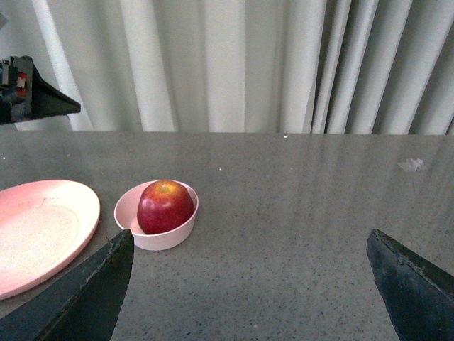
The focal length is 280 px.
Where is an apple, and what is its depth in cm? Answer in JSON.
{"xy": [166, 205], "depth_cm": 37.8}
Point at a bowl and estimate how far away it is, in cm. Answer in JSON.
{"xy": [125, 212], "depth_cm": 41.6}
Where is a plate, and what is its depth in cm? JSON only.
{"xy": [50, 217], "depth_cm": 45.1}
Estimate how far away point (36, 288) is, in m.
0.346
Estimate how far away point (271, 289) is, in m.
0.344
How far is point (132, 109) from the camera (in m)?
0.742
